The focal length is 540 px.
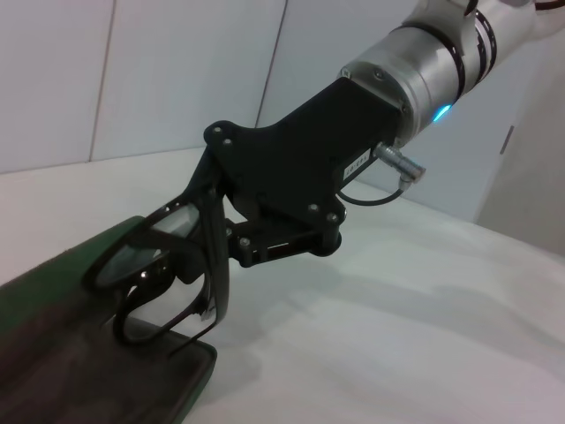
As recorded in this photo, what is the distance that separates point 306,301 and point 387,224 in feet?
0.953

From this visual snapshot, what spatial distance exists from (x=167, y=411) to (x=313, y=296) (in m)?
0.204

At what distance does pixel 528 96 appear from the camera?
2.503ft

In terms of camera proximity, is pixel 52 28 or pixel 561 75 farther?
pixel 561 75

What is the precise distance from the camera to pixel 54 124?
0.526 meters

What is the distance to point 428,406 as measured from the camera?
1.117 ft

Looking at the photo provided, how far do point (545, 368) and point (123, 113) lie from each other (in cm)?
48.6

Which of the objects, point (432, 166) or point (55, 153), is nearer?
point (55, 153)

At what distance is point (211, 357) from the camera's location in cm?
30.4

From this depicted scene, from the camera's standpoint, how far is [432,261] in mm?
606

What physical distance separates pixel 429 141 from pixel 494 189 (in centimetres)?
13.1

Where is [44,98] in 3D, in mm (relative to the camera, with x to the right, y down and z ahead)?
(-215, -108, 503)

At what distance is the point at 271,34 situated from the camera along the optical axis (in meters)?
0.855

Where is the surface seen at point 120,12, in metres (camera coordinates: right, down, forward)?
(-0.157, -0.203, 0.547)

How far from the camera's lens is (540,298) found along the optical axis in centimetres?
58.6

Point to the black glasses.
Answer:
(146, 269)

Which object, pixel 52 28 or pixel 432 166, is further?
pixel 432 166

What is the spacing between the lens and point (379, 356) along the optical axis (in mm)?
381
